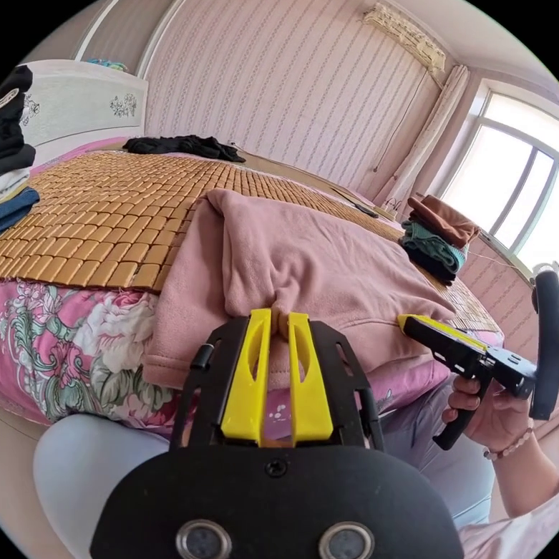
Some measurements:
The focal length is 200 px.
How far off is the spot at pixel (133, 164) from whoever took this picture?
A. 378 mm
B. 539 mm
Answer:
B
From the viewpoint of this shot, is the spot at pixel (229, 134) under 950 mm away?
A. No
B. Yes
Answer:
A
For this image, is the spot at pixel (394, 447) less than 640 mm away from the camera?
A. No
B. Yes
Answer:
B
The spot at pixel (314, 202) — depth?
A. 1216 mm
B. 472 mm
C. 294 mm
D. 758 mm
Answer:
D
what's the real distance the spot at pixel (325, 195) to the spot at pixel (314, 202)
A. 53 mm
B. 100 mm
C. 188 mm
D. 355 mm
Answer:
D
hey which is further back, the spot at pixel (228, 416) or the spot at pixel (437, 184)
A. the spot at pixel (437, 184)
B. the spot at pixel (228, 416)
Answer:
A
The spot at pixel (394, 447) and the spot at pixel (229, 134): distance?
A. 767 mm
B. 2349 mm
C. 438 mm
D. 1342 mm
Answer:
B
What distance is there between the spot at pixel (133, 164) and the spot at pixel (228, 416)?
A. 570 mm
B. 826 mm
Answer:
B
